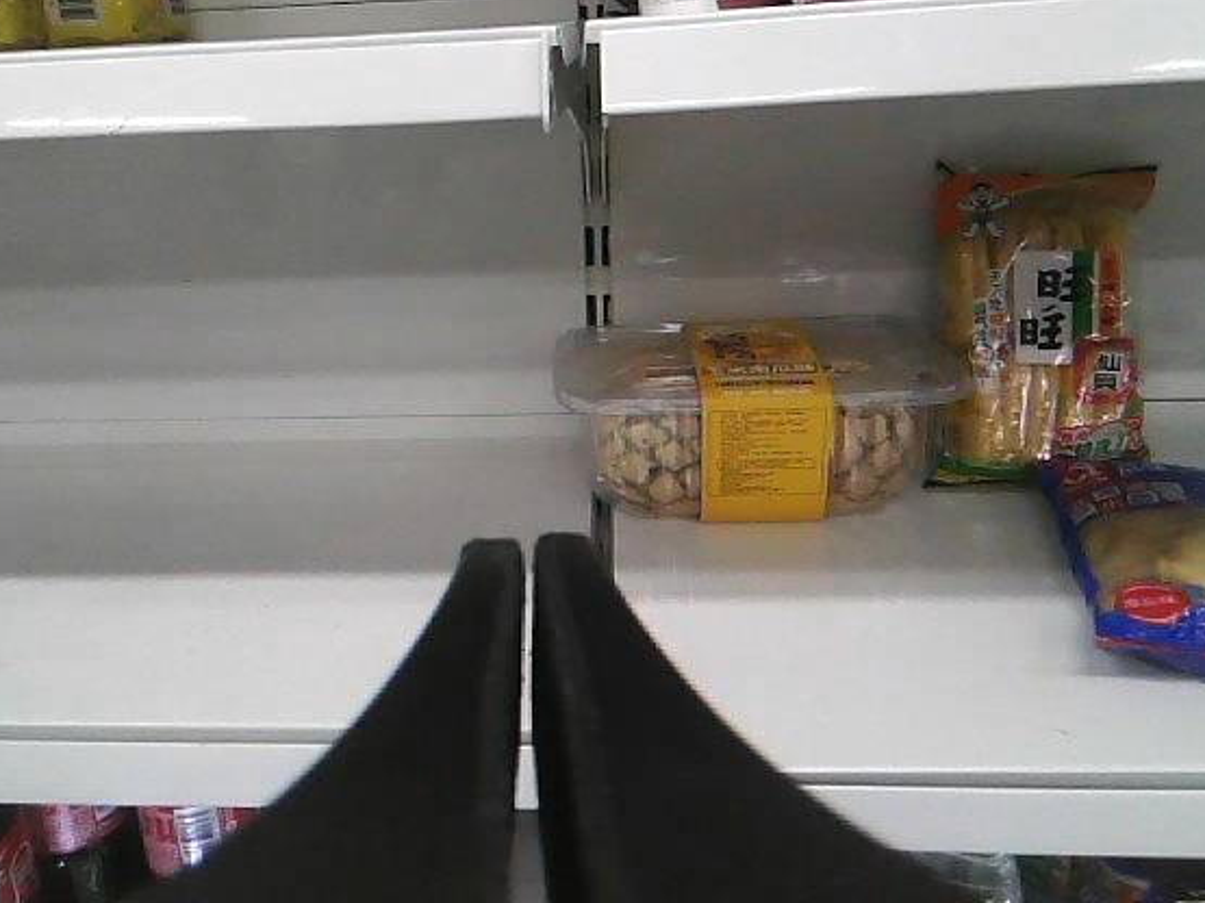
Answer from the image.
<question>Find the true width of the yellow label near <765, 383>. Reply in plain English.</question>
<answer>Edge to edge, the yellow label near <765, 383> spans 7.2 centimetres.</answer>
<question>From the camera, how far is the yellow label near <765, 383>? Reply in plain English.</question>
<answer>The yellow label near <765, 383> appears at a camera distance of 61.3 centimetres.</answer>
